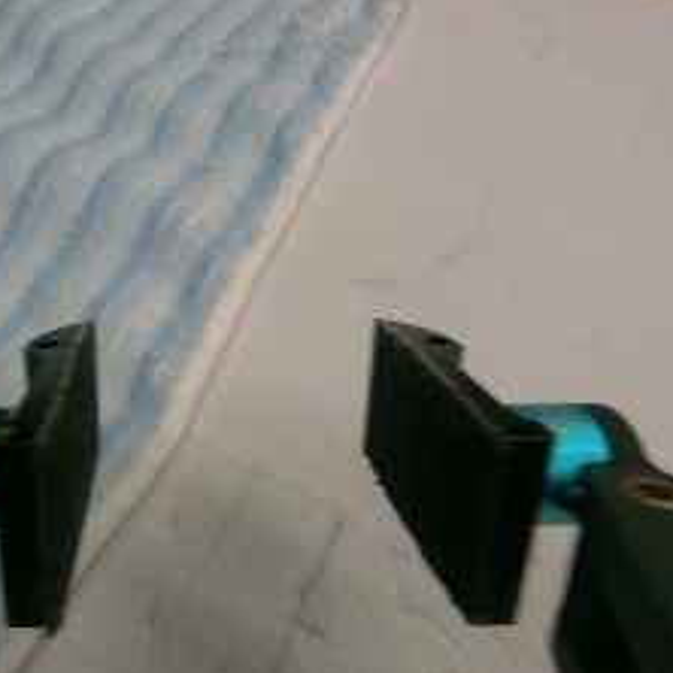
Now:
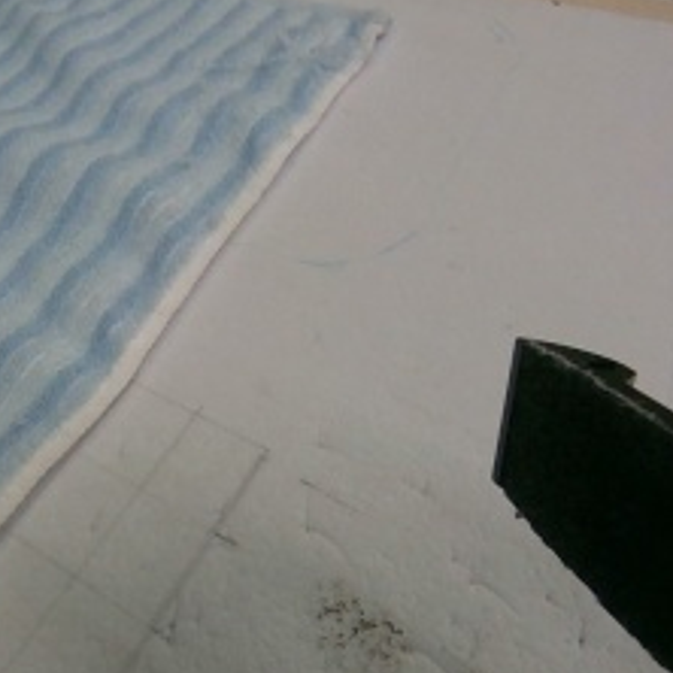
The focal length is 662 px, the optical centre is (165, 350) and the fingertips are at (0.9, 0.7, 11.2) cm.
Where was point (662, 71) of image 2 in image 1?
out of view
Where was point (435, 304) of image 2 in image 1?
[505, 327]
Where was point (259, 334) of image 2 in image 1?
[319, 372]
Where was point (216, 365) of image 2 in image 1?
[276, 411]
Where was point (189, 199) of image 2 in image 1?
[220, 208]
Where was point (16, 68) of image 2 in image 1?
out of view
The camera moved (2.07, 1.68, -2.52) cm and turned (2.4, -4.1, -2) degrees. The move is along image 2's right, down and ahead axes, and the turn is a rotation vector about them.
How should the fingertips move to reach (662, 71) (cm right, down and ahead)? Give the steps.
Match in image 1: out of view, so can't triangulate
Depth by eye ≈ 24.3 cm
Right of the camera ≈ 18.5 cm
Down from the camera ≈ -10.4 cm
From the fingertips = (right, down, depth) - fingertips = (18.5, -10.4, 24.3) - (0.9, 0.7, 11.2) = (17.6, -11.1, 13.1) cm
Would closing now pinch that exact spot? no
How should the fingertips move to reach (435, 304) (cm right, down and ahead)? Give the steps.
Match in image 1: (505, 327)
Lens distortion: small
Without the rotation = (505, 327) rotated by (-2.4, 4.1, 2) degrees = (567, 368)
Parallax in x = 567 - 435 = 132 px
Pixels from centre = 567 - 165 = 402 px
Depth = (focal length × move right - pixels from centre × move ahead) / parallax = (662 × 2.07 - 402 × (-2.52)) / 132 = (1370.34 - (-1013.04)) / 132 = 2383.38 / 132 = 18.1 cm
Right of the camera = (x - centre x) × depth / focal length = (435 - 165) × 18.1 / 662 = 7.4 cm
Down from the camera = (y - centre y) × depth / focal length = (304 - 350) × 18.1 / 662 = -1.3 cm
From the fingertips = (right, down, depth) - fingertips = (7.4, -1.3, 18.1) - (0.9, 0.7, 11.2) = (6.5, -2.0, 6.9) cm
Would closing now pinch that exact spot? no
